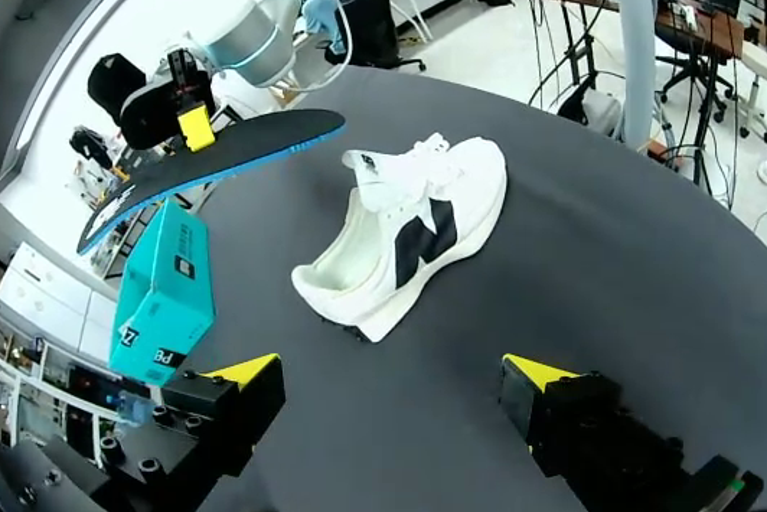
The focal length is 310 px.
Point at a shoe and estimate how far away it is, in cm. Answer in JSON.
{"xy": [426, 205], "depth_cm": 31.0}
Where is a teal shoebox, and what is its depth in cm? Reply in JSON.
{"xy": [166, 310], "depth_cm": 45.3}
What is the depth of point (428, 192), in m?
0.311
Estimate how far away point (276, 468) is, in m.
0.307
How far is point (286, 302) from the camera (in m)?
0.454
